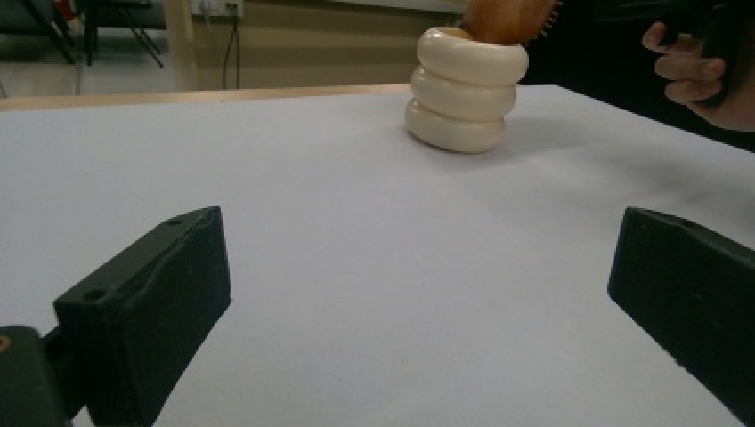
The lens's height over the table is fifteen centimetres.
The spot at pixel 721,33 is thirteen centimetres above the table.
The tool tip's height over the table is nine centimetres.
